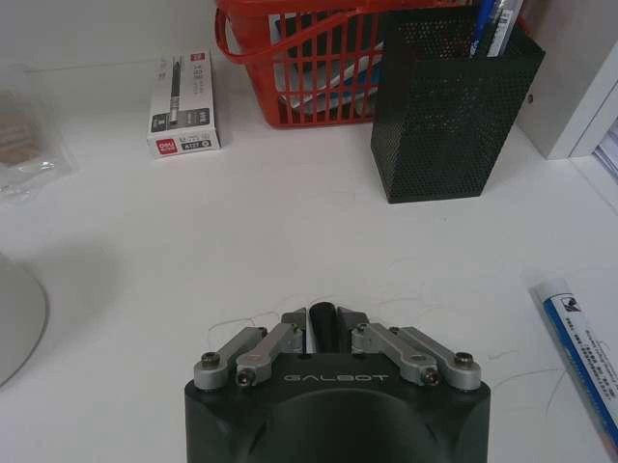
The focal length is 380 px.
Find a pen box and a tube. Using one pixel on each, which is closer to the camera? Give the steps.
Pen box: pixel (184, 105), depth ≈ 33.2 cm
Tube: pixel (579, 338), depth ≈ 20.3 cm
Comparison: 20.3 < 33.2
Answer: tube
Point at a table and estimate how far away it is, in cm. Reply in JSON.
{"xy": [242, 242], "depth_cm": 26.4}
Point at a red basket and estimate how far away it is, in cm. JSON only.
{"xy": [300, 68], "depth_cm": 29.1}
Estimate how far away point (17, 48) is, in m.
0.41
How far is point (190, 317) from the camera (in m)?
0.23
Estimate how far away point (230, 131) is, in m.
0.34
